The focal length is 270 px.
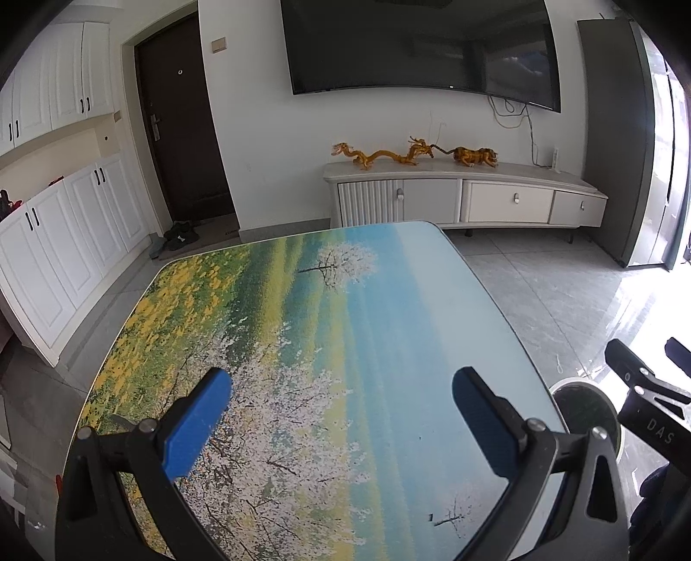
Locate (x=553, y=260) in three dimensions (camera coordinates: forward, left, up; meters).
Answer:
(1.109, -1.164, 0.164)

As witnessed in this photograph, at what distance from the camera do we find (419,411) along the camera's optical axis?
0.207 m

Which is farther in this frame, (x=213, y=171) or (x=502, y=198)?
(x=213, y=171)

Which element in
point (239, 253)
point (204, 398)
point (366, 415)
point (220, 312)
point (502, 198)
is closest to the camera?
point (204, 398)

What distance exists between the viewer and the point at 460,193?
110.1 centimetres

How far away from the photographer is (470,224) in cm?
120.5

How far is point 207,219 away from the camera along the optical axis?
208.6 centimetres

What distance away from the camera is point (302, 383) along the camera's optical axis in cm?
24.6

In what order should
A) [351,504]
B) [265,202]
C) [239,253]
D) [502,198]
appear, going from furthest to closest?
[265,202] > [502,198] > [239,253] > [351,504]

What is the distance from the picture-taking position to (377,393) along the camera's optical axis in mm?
228

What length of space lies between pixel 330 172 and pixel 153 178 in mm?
1784

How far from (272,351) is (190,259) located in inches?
13.70

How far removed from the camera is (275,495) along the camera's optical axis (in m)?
0.158

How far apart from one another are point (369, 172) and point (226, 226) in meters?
1.290

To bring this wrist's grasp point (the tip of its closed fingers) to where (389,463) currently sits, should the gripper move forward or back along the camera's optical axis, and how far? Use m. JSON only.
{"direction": "forward", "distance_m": 0.044}

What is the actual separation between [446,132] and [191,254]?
174.8 centimetres

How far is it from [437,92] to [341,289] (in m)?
1.313

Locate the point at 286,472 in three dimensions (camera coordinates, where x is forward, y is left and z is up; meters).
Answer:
(0.175, 0.045, -0.148)

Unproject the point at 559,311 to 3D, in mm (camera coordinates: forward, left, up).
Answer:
(836, -915, -87)

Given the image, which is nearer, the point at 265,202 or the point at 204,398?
the point at 204,398

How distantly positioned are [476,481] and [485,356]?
5.19 inches

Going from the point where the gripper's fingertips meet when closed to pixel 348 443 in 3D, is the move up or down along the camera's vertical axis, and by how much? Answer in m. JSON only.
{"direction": "down", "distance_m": 0.091}

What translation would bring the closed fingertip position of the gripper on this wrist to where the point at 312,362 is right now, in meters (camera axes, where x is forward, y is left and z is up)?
(0.135, 0.030, -0.040)

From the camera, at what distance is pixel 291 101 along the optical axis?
1065 mm

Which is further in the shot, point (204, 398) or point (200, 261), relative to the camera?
point (200, 261)

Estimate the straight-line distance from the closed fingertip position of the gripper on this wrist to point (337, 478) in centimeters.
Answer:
11.8

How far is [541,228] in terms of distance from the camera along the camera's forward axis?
1383 mm
